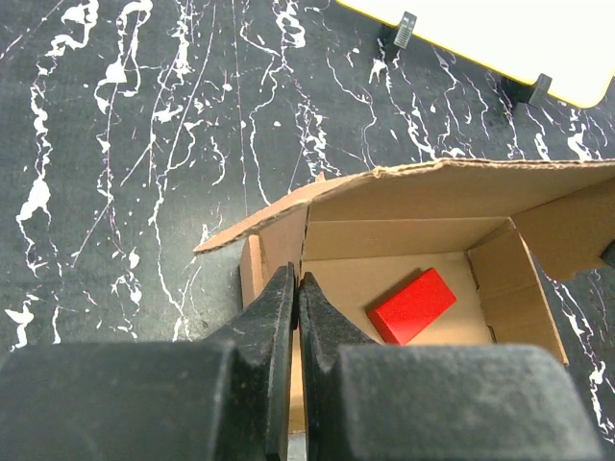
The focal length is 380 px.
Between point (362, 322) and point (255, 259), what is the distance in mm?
94

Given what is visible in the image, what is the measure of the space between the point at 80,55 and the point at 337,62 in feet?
0.68

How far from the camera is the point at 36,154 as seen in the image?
23.3 centimetres

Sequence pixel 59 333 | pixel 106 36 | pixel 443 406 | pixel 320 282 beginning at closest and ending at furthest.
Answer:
pixel 443 406 < pixel 59 333 < pixel 320 282 < pixel 106 36

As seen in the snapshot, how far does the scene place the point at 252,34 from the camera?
32.4cm

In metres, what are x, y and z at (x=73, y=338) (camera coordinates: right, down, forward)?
(-0.122, 0.057, 0.201)

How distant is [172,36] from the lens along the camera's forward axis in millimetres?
299

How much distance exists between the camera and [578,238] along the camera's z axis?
8.12 inches

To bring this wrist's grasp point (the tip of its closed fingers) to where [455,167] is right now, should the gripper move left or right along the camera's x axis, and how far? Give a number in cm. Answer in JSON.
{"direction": "right", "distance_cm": 6.2}

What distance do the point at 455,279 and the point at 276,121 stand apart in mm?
183

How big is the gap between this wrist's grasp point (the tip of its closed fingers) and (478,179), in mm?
92

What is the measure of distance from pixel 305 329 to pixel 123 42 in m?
0.29

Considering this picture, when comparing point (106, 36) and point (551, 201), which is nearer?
point (551, 201)

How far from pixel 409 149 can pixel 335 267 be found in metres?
0.13

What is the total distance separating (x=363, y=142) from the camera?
0.31 m

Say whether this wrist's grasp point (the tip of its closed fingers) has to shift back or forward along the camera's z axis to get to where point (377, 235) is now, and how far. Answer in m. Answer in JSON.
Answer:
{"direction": "forward", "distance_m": 0.082}

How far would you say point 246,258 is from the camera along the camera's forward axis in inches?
8.42

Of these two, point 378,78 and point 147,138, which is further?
point 378,78

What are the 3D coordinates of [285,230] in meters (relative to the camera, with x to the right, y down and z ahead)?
(-0.006, -0.001, 0.156)

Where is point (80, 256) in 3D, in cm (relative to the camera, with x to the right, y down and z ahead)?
(-12.8, 1.4, 21.7)

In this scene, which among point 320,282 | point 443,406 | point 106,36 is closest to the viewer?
point 443,406

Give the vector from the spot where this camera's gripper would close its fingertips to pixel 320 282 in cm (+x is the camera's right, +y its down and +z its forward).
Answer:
(1.5, 1.4, 10.3)

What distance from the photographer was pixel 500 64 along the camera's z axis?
1.171ft

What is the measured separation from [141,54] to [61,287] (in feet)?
0.60

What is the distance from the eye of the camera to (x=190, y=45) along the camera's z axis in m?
0.30

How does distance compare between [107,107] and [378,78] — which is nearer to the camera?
[107,107]

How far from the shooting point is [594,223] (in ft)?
0.65
